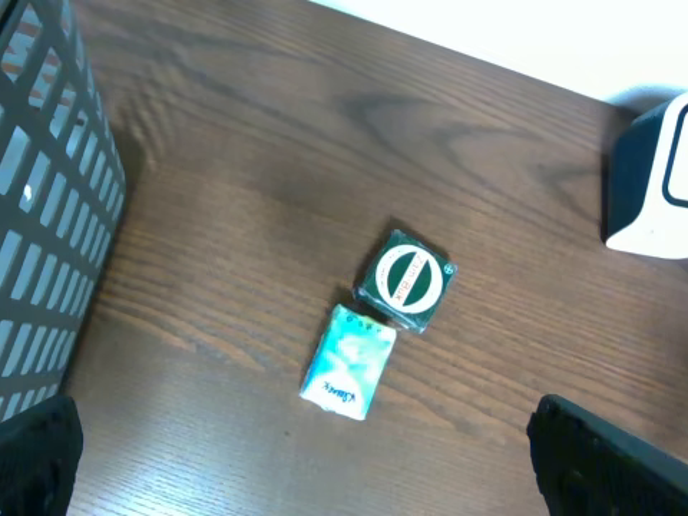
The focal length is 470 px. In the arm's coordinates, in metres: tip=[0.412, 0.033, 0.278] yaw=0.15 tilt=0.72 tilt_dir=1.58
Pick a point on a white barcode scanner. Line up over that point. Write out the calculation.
White barcode scanner: at (681, 156)
Going straight down, the gripper lands at: (254, 391)
Gap right in the picture: about 0.332 m
Gap up in the picture: about 0.185 m
Picture right, in the arm's axes = (cos(yaw), sin(yaw)) = (cos(0.15), sin(0.15)) = (0.989, 0.149)
Picture up, in the arm's axes = (-sin(yaw), cos(yaw)) = (-0.149, 0.989)
Move = gap right * picture right + gap up * picture up = 0.332 * (0.989, 0.149) + 0.185 * (-0.149, 0.989) = (0.301, 0.232) m
Goal = tip + move = (0.412, 0.033) + (0.301, 0.232) = (0.713, 0.265) m
Distance to move = sqrt(0.301^2 + 0.232^2) = 0.380 m
Lined up already (within 0.02 m)? 0.380 >= 0.02, so no
